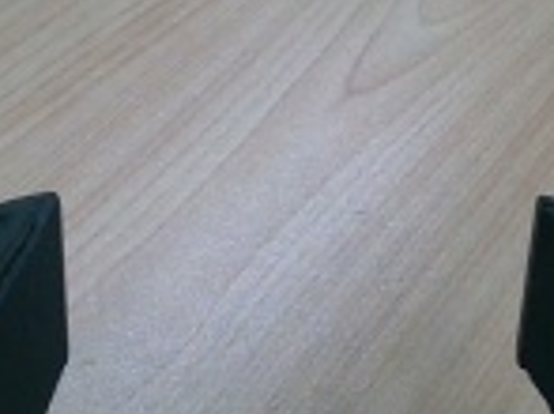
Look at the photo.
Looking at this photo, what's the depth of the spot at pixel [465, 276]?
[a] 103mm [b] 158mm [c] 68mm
b
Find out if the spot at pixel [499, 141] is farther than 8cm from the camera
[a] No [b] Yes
b
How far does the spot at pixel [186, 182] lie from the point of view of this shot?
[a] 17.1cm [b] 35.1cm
a
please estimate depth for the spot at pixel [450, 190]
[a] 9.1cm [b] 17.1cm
b
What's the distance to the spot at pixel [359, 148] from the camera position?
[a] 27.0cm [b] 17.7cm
b
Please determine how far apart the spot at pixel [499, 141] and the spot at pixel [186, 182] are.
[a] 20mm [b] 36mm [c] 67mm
c
